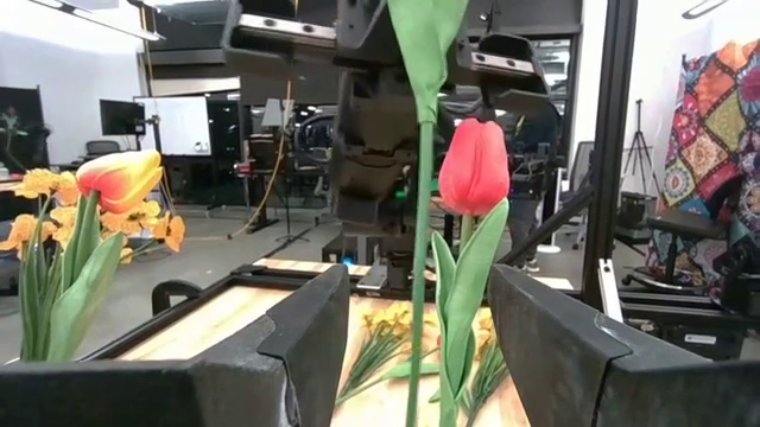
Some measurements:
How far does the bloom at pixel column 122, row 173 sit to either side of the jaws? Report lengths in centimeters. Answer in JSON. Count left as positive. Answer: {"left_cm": 16.0}
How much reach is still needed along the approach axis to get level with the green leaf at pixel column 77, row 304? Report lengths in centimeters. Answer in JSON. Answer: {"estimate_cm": 7.9}
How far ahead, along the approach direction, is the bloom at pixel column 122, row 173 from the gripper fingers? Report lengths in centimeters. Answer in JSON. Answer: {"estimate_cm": 11.6}
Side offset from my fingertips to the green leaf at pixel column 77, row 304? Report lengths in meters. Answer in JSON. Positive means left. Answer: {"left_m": 0.175}
